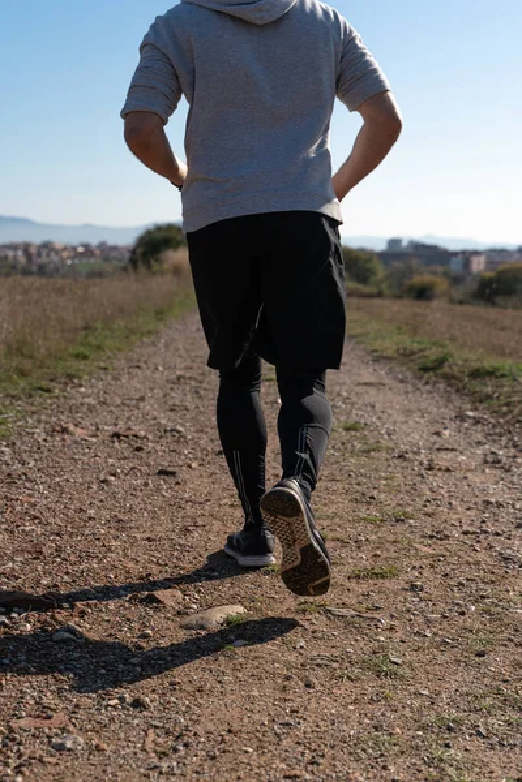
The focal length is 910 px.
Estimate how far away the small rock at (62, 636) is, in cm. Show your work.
Opposite edges: (51, 638), (75, 635)
Actual span ≈ 6.6 cm
Span in pixels = √((75 − 51)² + (638 − 635)²) = 24 px
Distance = focal length × actual span ÷ span in pixels = 910 × 6.6 ÷ 24 = 250.2 cm
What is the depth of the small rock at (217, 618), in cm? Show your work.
Opposite edges: (183, 628), (244, 607)
Actual span ≈ 18.9 cm
Span in pixels = √((244 − 183)² + (628 − 607)²) = 65 px
Distance = focal length × actual span ÷ span in pixels = 910 × 18.9 ÷ 65 = 264.6 cm
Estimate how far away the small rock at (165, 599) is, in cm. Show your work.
Opposite edges: (143, 597), (182, 598)
Actual span ≈ 12.2 cm
Span in pixels = √((182 − 143)² + (598 − 597)²) = 39 px
Distance = focal length × actual span ÷ span in pixels = 910 × 12.2 ÷ 39 = 284.7 cm
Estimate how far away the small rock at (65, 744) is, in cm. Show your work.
Opposite edges: (51, 744), (83, 742)
Actual span ≈ 6.9 cm
Span in pixels = √((83 − 51)² + (744 − 742)²) = 32 px
Distance = focal length × actual span ÷ span in pixels = 910 × 6.9 ÷ 32 = 196.2 cm
